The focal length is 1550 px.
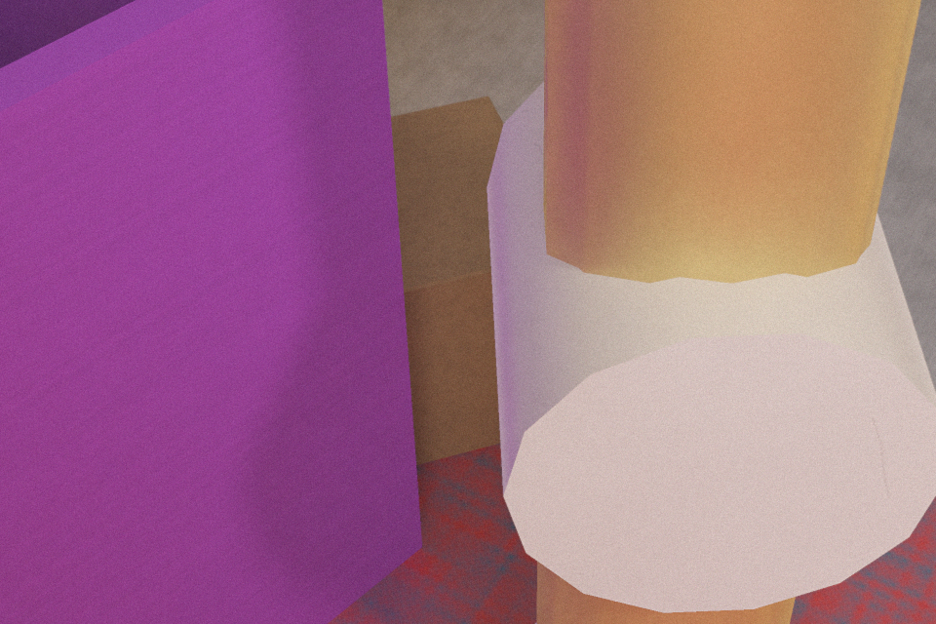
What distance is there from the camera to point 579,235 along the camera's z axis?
0.813ft

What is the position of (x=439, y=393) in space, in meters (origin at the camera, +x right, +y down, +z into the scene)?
(-0.009, 0.025, 0.483)

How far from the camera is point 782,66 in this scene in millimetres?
211

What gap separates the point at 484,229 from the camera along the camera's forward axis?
18.33 inches

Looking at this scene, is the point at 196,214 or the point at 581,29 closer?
the point at 581,29

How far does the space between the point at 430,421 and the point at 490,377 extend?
0.080ft

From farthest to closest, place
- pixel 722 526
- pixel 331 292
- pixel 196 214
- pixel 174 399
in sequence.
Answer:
pixel 331 292
pixel 174 399
pixel 196 214
pixel 722 526

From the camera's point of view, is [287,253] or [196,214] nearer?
[196,214]

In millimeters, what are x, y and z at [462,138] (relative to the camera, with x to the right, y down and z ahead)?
(-2, -55, 497)

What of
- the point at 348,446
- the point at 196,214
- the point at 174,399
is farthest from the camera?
the point at 348,446

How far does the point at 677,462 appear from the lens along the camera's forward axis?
0.251m

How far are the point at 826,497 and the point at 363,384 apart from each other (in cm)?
17.6

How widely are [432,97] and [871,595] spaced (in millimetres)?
1456

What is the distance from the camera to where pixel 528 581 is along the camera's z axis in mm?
470

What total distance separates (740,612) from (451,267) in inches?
6.87

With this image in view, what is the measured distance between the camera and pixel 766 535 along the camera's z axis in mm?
266

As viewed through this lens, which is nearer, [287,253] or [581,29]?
[581,29]

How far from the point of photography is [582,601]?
0.314 meters

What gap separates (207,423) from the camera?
37.1 centimetres

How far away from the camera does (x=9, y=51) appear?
1.585 feet

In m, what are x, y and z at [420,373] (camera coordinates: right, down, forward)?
(-0.014, 0.019, 0.474)

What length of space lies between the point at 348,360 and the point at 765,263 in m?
0.181
